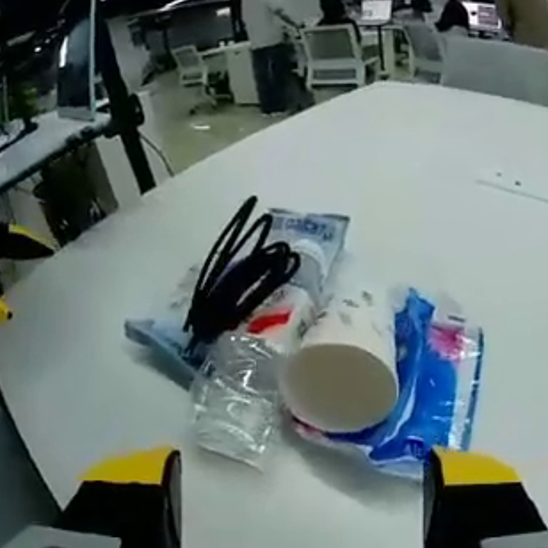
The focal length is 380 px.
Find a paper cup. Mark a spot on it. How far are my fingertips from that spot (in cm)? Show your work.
Where the fingertips would meet: pixel (322, 438), depth ≈ 12.8 cm
Paper cup: pixel (338, 388), depth ≈ 20.1 cm
Ahead = object depth − fingertip depth = 20.1 − 12.8 = 7.3 cm
Right of the fingertips ≈ 1.5 cm
Down from the fingertips ≈ 0.2 cm
Distance = √(ahead² + right² + down²) = √(7.3² + 1.5² + 0.2²) = 7.5 cm
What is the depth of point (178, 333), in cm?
29.8
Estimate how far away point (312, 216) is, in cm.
37.7
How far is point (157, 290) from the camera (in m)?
0.370
